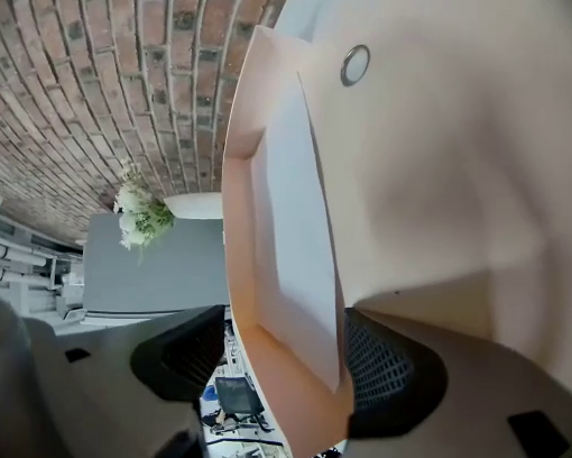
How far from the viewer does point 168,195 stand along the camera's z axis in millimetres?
754

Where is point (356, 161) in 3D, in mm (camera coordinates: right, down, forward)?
(42, -41, 94)

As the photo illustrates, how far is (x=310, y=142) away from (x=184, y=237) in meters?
0.82

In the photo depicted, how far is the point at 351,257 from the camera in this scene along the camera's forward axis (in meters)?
0.10

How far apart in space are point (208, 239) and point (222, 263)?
0.14 meters

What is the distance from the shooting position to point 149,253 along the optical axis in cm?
67.4

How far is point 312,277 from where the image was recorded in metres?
0.14

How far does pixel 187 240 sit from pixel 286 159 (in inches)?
30.62

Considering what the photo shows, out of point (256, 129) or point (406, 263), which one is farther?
point (256, 129)

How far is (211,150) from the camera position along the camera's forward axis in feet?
1.74

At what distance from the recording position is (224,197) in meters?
0.23

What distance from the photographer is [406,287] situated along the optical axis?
2.69 inches

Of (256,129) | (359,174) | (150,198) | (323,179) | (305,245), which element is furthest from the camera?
(150,198)

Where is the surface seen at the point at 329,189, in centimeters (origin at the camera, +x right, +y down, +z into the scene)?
(3.1, -2.9, 11.9)

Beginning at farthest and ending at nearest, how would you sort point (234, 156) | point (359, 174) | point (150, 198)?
point (150, 198), point (234, 156), point (359, 174)

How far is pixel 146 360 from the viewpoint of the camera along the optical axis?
0.116 feet

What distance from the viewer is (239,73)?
0.30 metres

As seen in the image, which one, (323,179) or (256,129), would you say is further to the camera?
(256,129)

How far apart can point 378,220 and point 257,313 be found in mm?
203

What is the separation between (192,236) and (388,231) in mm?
876

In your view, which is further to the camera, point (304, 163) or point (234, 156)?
point (234, 156)

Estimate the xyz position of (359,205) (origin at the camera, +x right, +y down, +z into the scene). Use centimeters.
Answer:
(4.3, -1.3, 9.4)

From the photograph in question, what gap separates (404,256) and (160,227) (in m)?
0.46
